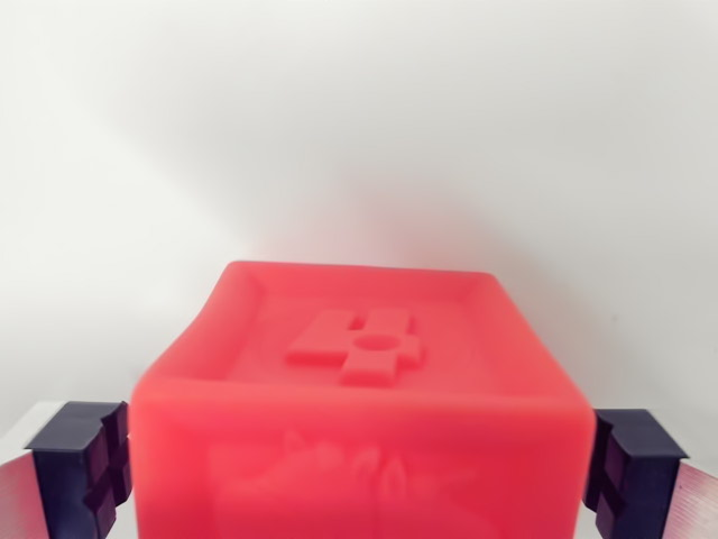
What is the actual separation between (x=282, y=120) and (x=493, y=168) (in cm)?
4.1

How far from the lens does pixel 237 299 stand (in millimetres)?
95

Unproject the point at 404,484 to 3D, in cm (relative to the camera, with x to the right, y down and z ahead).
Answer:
(0.4, 2.6, 6.9)

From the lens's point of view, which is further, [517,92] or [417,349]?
[517,92]

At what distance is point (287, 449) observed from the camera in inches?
2.65

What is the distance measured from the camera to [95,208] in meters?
0.111

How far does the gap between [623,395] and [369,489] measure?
7.6cm

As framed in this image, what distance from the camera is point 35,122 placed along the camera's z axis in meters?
0.107

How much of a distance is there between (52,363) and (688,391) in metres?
0.135

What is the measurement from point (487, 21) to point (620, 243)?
5.0cm

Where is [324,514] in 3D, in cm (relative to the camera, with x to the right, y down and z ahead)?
(-0.5, 3.0, 7.0)

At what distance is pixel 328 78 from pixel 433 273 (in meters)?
0.041

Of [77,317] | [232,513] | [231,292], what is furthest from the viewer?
[77,317]

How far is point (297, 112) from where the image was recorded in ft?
0.349

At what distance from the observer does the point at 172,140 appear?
4.25 inches

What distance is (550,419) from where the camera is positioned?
67 millimetres

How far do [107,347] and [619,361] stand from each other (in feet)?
0.353

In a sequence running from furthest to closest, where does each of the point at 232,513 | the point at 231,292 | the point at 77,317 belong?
the point at 77,317 → the point at 231,292 → the point at 232,513

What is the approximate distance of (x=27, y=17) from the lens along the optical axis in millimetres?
102

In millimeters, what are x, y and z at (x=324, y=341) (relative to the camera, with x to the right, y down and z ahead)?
(-6, 10, 83)

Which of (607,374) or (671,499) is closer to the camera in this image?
(671,499)

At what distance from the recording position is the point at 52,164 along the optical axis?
0.109 m
